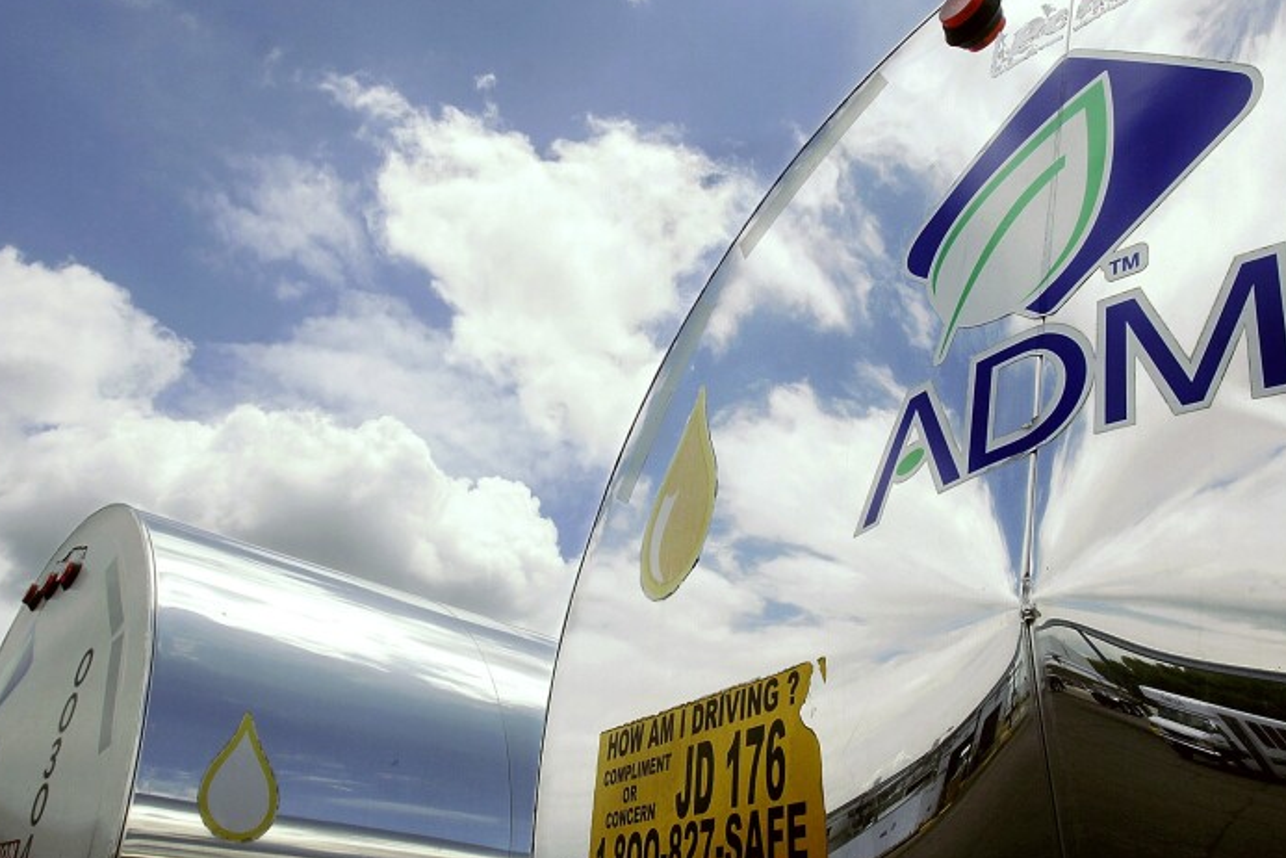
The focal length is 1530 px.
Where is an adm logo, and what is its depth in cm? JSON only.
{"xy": [1064, 240], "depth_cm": 166.7}
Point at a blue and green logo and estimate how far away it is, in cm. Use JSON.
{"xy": [1069, 181], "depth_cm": 169.1}
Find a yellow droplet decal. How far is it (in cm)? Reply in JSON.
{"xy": [681, 509], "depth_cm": 232.8}
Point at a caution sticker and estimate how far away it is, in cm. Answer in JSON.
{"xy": [711, 797], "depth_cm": 201.3}
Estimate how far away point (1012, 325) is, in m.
1.679
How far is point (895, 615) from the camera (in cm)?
176.7
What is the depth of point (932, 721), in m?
1.669
